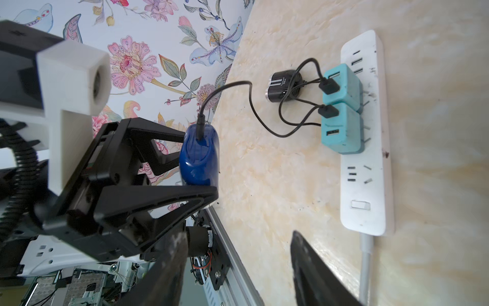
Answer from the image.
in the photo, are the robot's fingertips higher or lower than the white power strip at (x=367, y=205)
lower
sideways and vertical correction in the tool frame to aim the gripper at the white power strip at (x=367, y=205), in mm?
right: 128 mm / down: 38 mm
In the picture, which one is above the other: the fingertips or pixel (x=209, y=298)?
the fingertips
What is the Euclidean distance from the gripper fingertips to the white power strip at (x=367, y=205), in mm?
149 mm
